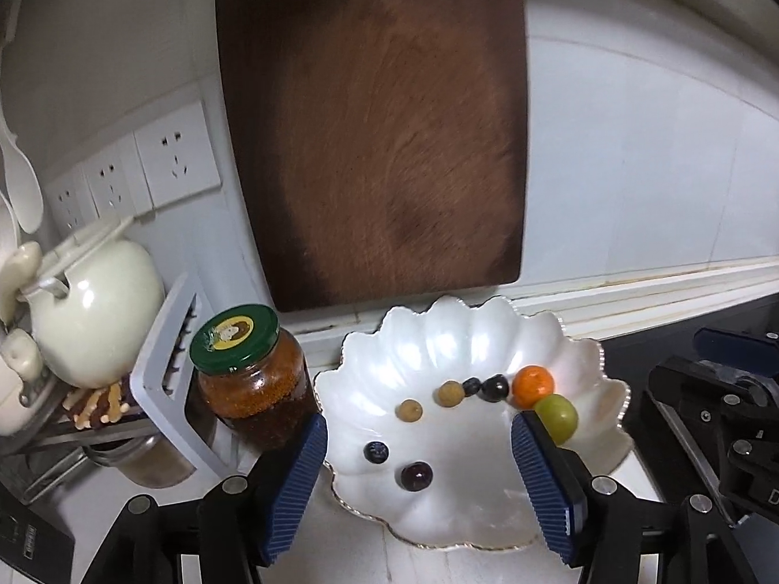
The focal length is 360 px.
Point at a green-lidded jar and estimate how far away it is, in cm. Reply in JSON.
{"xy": [250, 377], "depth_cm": 25.3}
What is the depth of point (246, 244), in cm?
33.6
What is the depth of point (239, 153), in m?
0.256
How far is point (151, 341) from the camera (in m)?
0.222
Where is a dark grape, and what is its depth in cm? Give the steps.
Position in the image: (416, 475)
Endpoints: (398, 483), (432, 471)
Span in the image = √((432 − 398)² + (483 − 471)²) = 36 px
True span ≈ 3.0 cm
Distance from the camera = focal length × true span ÷ span in the image = 360 × 3.0 ÷ 36 = 30.0 cm
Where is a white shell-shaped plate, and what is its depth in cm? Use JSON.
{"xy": [457, 509], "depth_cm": 26.9}
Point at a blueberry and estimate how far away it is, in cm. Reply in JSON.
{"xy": [377, 452], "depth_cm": 30.5}
